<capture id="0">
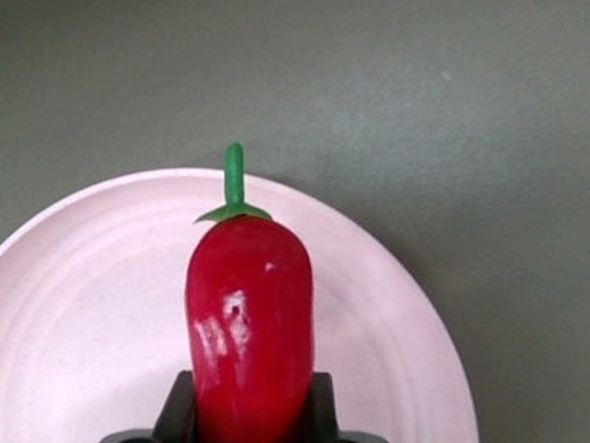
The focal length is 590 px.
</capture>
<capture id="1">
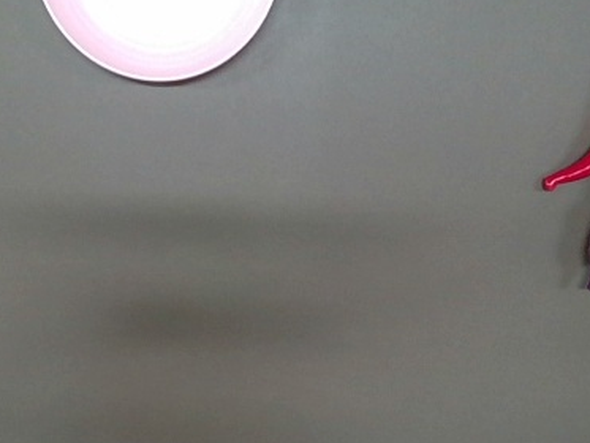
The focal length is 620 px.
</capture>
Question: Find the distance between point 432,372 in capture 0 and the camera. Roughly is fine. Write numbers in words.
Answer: twenty-one centimetres

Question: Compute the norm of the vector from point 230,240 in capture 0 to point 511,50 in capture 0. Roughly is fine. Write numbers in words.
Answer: fourteen centimetres

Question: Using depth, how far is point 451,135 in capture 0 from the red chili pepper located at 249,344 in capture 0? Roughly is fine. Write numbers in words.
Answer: thirteen centimetres

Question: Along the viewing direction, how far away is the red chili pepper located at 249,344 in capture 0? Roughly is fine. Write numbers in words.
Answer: thirteen centimetres

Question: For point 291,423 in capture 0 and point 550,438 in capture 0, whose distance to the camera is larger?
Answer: point 550,438 in capture 0

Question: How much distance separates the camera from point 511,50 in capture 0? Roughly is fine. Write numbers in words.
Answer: twenty-two centimetres

